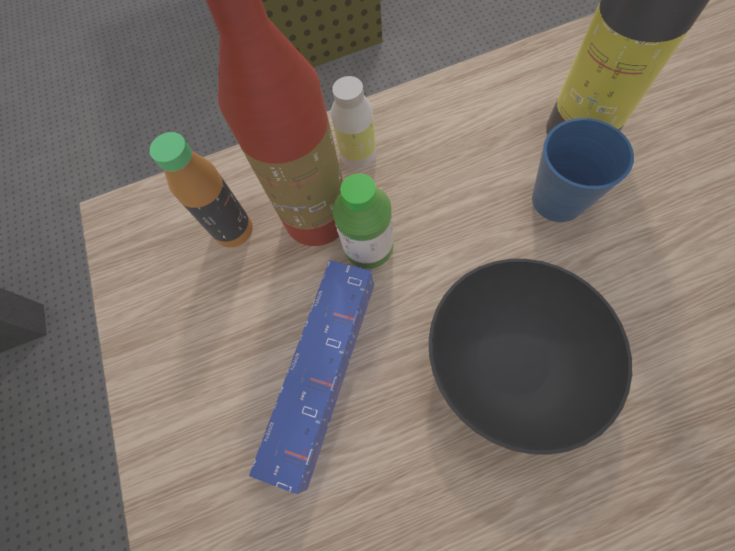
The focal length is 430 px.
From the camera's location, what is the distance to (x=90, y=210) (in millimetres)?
515

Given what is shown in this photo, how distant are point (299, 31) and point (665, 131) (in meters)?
1.447

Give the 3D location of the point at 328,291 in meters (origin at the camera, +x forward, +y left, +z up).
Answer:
(0.407, 0.037, -0.015)

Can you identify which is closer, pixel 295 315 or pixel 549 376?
pixel 549 376

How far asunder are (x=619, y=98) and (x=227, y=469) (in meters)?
0.506

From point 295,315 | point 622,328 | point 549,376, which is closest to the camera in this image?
point 622,328

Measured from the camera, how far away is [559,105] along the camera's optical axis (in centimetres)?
45.9

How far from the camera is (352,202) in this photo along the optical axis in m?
0.358

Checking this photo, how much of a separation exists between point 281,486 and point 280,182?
0.250 m

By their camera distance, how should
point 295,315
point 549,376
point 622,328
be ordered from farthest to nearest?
point 295,315
point 549,376
point 622,328

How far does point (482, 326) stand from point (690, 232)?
0.242 m

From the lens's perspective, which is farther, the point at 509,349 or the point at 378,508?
the point at 509,349

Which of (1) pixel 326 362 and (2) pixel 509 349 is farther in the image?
(2) pixel 509 349

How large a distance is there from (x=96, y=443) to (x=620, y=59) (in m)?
1.520

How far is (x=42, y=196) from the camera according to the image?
1616 mm

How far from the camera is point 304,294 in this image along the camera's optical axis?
45.3 centimetres

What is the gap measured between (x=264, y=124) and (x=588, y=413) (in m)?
0.346

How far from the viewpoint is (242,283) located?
0.463m

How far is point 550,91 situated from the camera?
0.524 metres

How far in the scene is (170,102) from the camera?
5.704 ft

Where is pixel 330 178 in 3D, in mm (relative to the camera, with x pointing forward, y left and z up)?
(383, 33, 87)

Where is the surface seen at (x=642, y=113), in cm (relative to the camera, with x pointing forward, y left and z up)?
(50.2, -32.3, 19.1)

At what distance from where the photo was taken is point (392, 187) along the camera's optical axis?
49.2 centimetres
